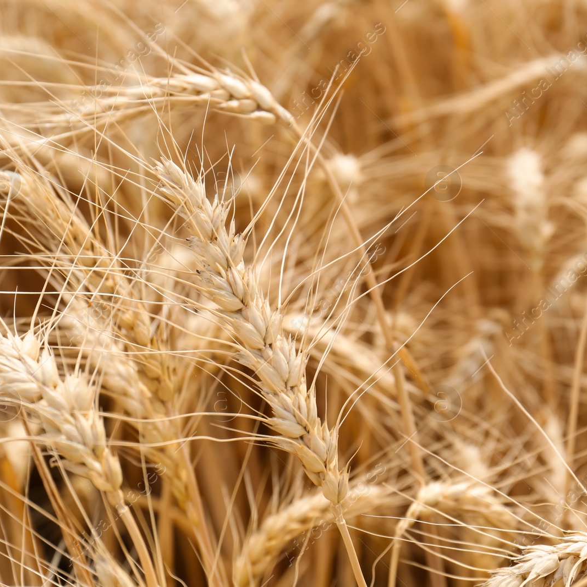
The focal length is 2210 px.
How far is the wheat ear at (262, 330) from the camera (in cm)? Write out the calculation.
Edges: (171, 161), (338, 503)
Actual span ≈ 9.4 cm
Span in the image = √((338 − 171)² + (503 − 161)²) = 381 px
Depth = focal length × actual span / span in the image = 2210 × 9.4 / 381 = 54.5 cm
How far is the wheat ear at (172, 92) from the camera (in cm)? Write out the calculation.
Edges: (50, 120), (293, 117)
Actual span ≈ 6.5 cm
Span in the image = √((293 − 50)² + (120 − 117)²) = 243 px
Depth = focal length × actual span / span in the image = 2210 × 6.5 / 243 = 59.1 cm
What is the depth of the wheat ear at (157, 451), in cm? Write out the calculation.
Edges: (64, 295), (226, 578)
Actual span ≈ 8.6 cm
Span in the image = √((226 − 64)² + (578 − 295)²) = 326 px
Depth = focal length × actual span / span in the image = 2210 × 8.6 / 326 = 58.3 cm
